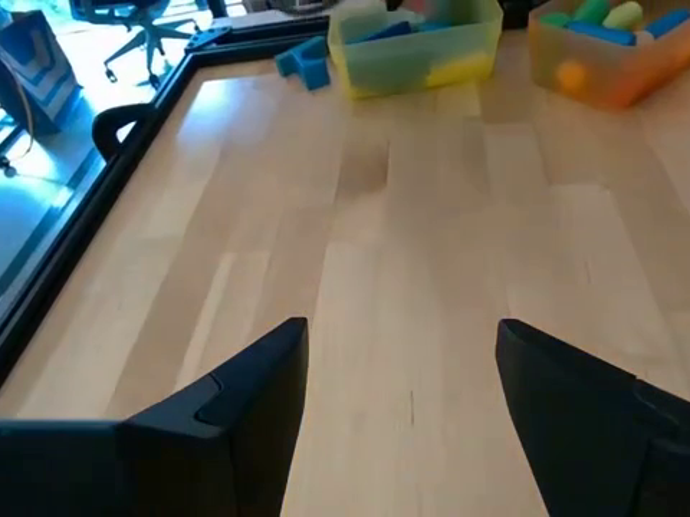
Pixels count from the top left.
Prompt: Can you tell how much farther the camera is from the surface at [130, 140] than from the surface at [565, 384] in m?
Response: 0.460

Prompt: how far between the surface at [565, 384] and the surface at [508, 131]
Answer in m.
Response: 0.419

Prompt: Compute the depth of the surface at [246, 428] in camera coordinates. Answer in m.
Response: 0.065

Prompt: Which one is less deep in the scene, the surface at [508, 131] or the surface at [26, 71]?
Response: surface at [508, 131]

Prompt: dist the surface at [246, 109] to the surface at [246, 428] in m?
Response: 0.553

